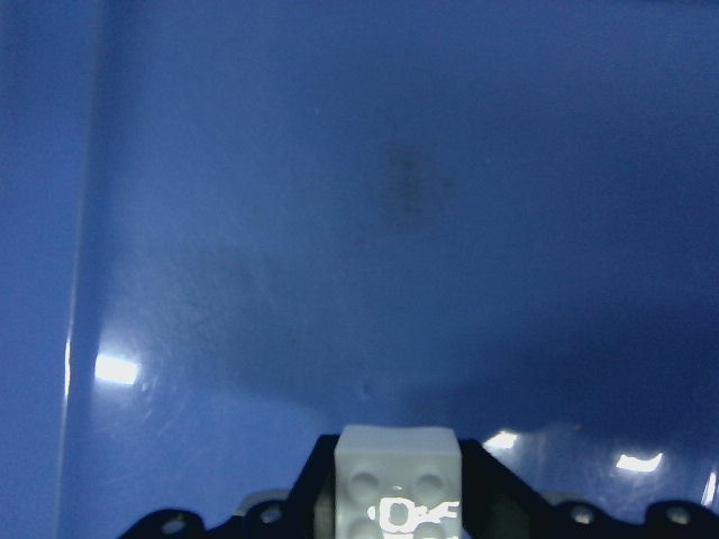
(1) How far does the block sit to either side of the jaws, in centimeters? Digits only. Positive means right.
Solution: -0.4
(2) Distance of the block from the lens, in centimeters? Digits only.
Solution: 12.9
